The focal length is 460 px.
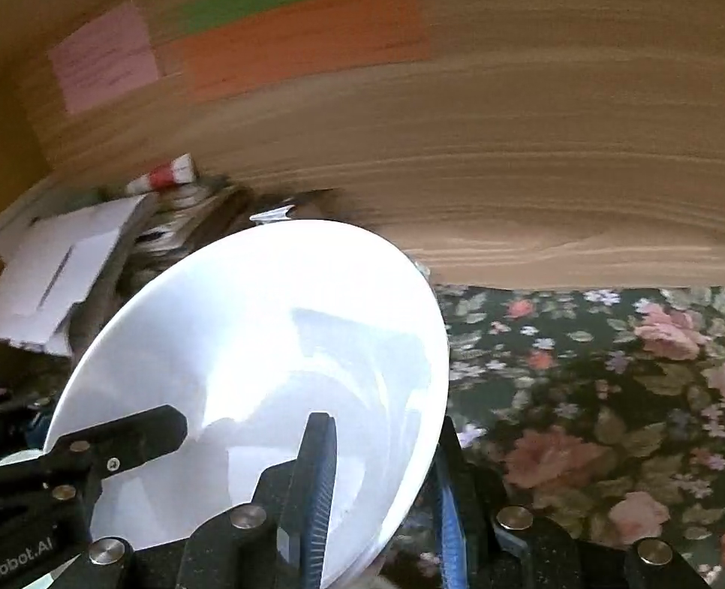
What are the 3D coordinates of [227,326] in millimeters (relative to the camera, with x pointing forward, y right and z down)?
(183, -55, 12)

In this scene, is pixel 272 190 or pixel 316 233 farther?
pixel 272 190

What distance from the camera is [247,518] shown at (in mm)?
76

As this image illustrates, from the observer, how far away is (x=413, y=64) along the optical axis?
1.012 feet

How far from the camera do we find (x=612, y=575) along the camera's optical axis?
0.062 meters

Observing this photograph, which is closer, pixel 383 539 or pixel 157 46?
pixel 383 539

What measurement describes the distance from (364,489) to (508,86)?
0.931ft

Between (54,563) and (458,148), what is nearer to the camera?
(54,563)

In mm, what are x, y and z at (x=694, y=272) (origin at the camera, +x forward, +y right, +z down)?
(330, 289, -23)

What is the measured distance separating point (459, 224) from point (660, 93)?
7.85 inches

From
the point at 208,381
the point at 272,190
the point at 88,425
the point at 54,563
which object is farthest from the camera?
the point at 272,190

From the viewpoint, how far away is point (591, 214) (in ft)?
1.109

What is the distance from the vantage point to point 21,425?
0.138 meters

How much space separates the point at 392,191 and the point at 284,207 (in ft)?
0.297

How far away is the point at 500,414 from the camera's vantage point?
0.953 feet

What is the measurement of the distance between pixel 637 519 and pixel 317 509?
0.725ft

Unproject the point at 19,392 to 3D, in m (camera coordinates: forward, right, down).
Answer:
(0.377, -0.357, 0.096)

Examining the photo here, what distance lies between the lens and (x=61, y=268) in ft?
1.090

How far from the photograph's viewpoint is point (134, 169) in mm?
442

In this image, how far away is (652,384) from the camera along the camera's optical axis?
0.276 m

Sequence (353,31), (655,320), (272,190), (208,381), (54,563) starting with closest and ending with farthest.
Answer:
1. (54,563)
2. (208,381)
3. (353,31)
4. (655,320)
5. (272,190)

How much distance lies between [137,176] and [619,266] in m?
0.481
